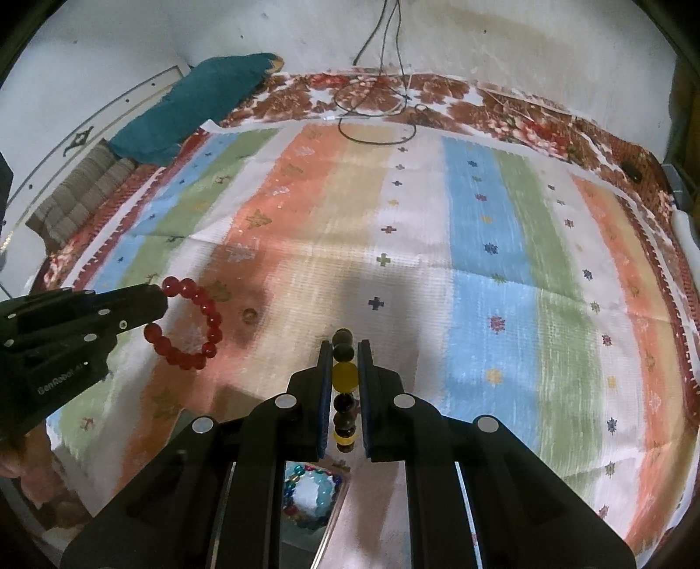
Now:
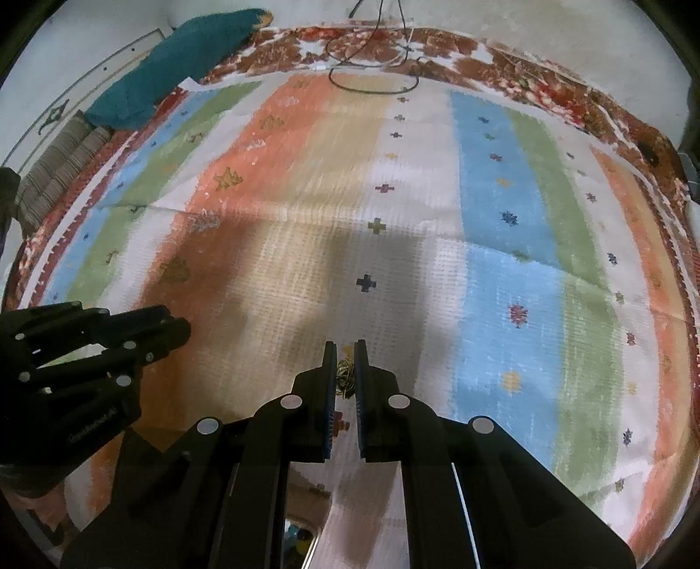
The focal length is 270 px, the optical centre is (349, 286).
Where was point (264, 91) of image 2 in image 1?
[282, 140]
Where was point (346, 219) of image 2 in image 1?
[359, 255]
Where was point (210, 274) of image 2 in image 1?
[249, 297]
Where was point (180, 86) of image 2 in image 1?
[202, 127]
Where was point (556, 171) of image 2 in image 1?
[536, 203]
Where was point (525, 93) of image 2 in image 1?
[512, 131]
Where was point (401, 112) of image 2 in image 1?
[401, 162]
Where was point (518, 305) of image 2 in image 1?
[497, 316]
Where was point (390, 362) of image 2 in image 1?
[393, 362]
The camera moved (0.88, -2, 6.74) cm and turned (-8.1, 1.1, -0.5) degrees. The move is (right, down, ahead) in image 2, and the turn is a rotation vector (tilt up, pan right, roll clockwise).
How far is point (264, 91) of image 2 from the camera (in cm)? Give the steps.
In image 1: (282, 140)
Lens distortion: too large to triangulate
Estimated depth ~ 40.4 cm
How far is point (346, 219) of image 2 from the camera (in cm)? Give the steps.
In image 1: (359, 255)
Lens distortion: small
Without the rotation = (359, 255) rotated by (8.1, -1.1, 0.5) degrees = (354, 216)
Disparity in x = 354 - 346 = 8 px, too small to triangulate
Estimated depth ~ 25.2 cm
